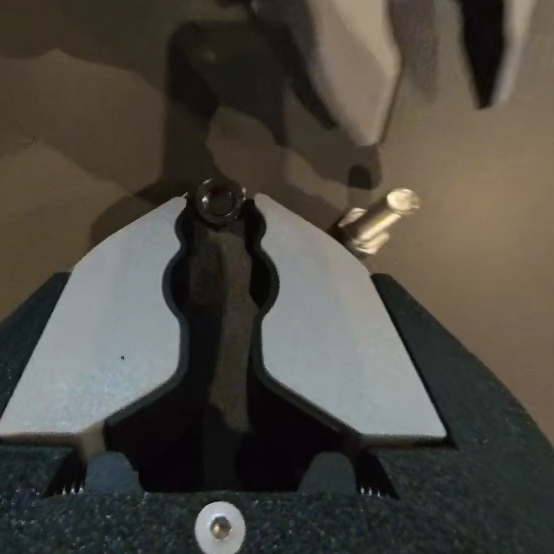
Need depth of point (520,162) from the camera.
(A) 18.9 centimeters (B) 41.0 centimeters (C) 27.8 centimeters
(A)
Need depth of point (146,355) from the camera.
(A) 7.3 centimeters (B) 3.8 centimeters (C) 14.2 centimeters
(A)
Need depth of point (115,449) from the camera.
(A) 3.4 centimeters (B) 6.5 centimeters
(B)
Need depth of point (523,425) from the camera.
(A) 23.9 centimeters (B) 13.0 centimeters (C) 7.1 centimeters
(C)
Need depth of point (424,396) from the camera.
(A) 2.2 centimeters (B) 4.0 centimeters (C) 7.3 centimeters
(C)
